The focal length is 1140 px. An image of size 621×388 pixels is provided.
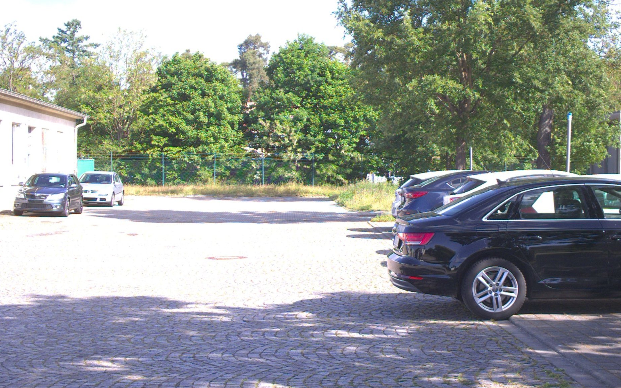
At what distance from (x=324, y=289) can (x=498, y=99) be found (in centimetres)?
1730

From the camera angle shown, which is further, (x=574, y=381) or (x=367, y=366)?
(x=367, y=366)

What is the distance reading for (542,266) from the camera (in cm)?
1167

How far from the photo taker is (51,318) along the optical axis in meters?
13.7

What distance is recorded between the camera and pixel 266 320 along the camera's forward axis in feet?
42.1

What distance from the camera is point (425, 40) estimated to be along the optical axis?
3015 centimetres

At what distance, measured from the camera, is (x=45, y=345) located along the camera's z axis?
11.3m

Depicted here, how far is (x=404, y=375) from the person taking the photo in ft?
29.8

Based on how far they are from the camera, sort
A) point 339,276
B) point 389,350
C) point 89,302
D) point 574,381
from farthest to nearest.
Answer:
point 339,276
point 89,302
point 389,350
point 574,381

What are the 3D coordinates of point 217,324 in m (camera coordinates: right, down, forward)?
(-1.03, 1.44, 12.66)

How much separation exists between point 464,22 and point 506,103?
2526 mm

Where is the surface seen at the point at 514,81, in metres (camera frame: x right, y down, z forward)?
(5.63, -3.09, 31.62)

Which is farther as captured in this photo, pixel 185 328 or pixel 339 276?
pixel 339 276

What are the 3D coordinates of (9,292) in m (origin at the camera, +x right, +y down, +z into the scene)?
(-4.38, 1.42, 16.65)

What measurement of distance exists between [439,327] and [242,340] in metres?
2.08

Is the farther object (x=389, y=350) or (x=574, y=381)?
(x=389, y=350)

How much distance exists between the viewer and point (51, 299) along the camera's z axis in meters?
15.7

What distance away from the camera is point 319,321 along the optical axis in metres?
12.6

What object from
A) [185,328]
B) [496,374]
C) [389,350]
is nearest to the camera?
[496,374]

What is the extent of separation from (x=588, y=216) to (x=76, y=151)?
140ft

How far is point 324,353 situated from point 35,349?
2.84 meters

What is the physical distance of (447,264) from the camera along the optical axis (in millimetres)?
11731

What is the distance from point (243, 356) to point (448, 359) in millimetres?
1815
